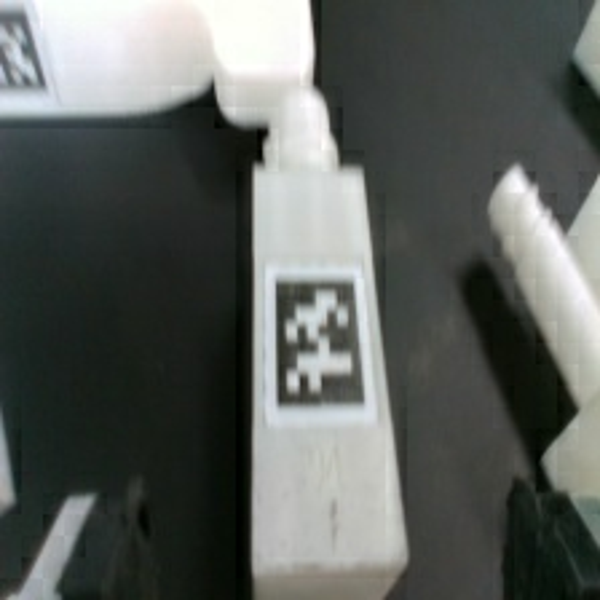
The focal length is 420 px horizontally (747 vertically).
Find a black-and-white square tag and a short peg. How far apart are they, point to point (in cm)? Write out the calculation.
Black-and-white square tag: at (322, 349), depth ≈ 9.6 cm
Short peg: at (304, 121), depth ≈ 12.8 cm
Difference in the image plane ≈ 3.7 cm
Depth difference = 12.8 - 9.6 = 3.2 cm
Straight-line distance = sqrt(difference in the image plane^2 + depth difference^2) = sqrt(3.7^2 + 3.2^2) = 4.9 cm
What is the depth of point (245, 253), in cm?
14.0
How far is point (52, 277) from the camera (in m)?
0.13
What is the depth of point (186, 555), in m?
0.11
